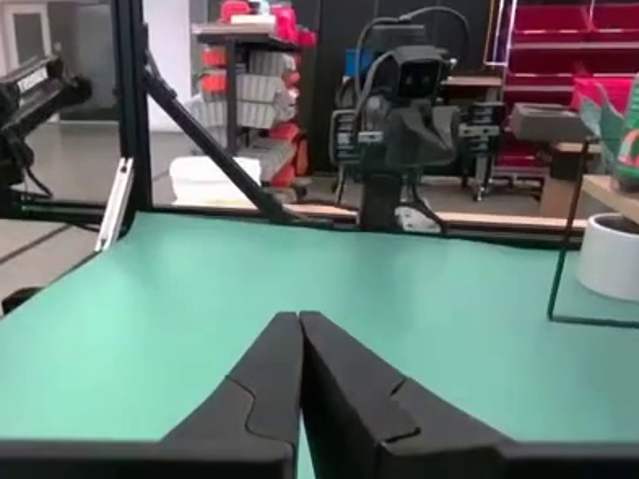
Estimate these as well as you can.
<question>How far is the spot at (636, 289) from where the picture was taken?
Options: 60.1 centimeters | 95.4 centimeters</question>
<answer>60.1 centimeters</answer>
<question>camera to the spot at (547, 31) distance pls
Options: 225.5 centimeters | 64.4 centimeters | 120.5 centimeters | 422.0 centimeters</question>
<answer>422.0 centimeters</answer>
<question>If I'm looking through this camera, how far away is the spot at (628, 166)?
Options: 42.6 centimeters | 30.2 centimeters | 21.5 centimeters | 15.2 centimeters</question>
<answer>42.6 centimeters</answer>
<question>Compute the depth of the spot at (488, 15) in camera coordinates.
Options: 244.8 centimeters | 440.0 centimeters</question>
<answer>440.0 centimeters</answer>
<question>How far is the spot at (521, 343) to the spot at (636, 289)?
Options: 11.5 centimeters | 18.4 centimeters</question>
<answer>18.4 centimeters</answer>
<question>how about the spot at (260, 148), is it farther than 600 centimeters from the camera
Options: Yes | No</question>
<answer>No</answer>
